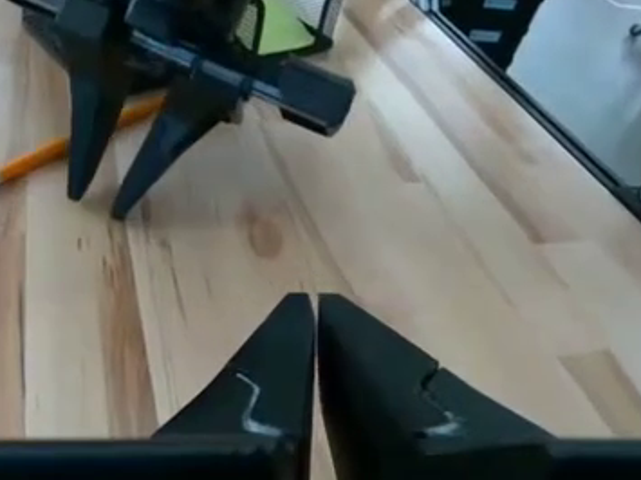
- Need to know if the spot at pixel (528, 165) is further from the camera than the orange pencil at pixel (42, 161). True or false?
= True
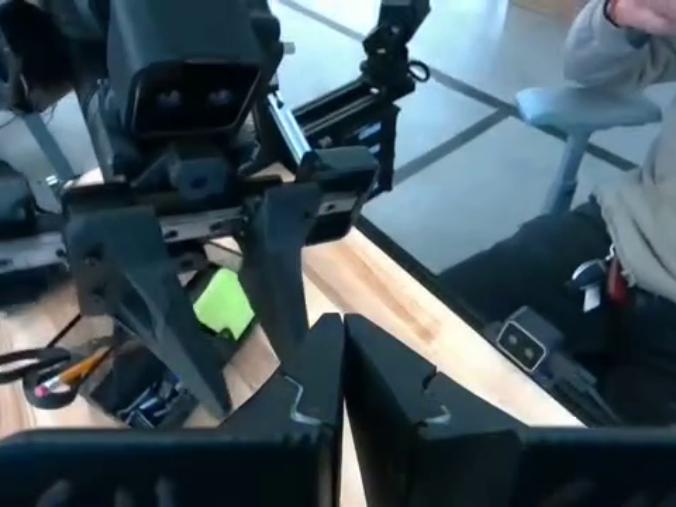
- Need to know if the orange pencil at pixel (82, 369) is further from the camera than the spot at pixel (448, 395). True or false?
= True
